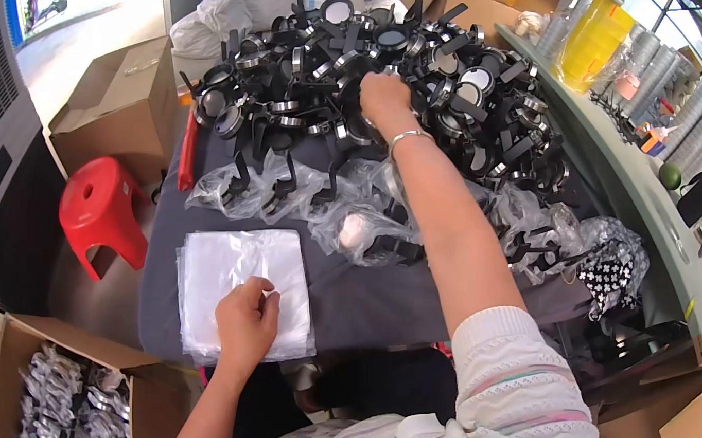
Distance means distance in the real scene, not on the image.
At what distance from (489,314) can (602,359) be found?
3.238 ft

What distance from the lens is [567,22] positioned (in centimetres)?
66.9

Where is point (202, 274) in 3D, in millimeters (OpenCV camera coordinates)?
(-212, 76, 409)

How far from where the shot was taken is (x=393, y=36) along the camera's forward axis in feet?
1.837

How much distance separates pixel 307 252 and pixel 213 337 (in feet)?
0.623

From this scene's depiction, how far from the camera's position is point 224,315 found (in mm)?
356

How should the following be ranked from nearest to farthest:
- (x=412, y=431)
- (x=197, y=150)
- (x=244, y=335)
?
(x=412, y=431)
(x=244, y=335)
(x=197, y=150)

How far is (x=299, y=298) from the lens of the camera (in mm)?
423

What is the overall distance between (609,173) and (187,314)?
2.820 ft

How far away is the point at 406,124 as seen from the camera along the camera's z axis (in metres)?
0.395

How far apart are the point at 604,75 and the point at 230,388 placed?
3.471 feet

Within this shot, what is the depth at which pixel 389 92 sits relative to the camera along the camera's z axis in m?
0.432

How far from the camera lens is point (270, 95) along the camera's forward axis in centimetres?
56.0

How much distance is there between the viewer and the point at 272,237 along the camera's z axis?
1.541 ft

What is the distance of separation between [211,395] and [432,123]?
22.41 inches

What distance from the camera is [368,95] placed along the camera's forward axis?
445 mm

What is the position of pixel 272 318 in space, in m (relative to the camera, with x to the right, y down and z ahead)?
(-0.099, 0.122, 0.371)

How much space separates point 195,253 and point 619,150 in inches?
34.47

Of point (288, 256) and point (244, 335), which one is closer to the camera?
point (244, 335)

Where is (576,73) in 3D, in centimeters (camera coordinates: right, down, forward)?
(58.6, -40.5, 62.3)

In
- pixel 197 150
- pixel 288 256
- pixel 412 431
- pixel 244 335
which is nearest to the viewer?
pixel 412 431

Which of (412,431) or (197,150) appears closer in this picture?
(412,431)
